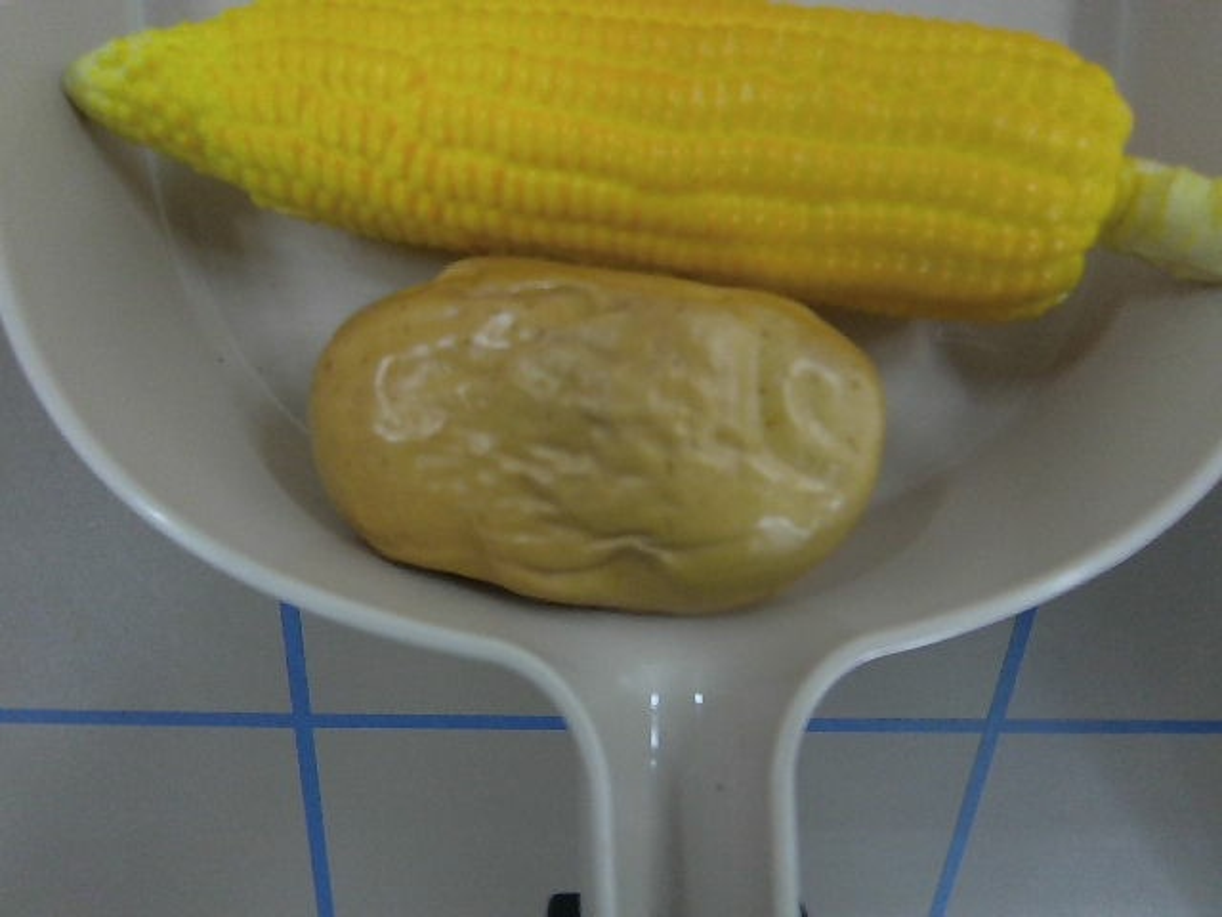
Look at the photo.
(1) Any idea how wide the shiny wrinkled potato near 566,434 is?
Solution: I'd say 5.4 centimeters.
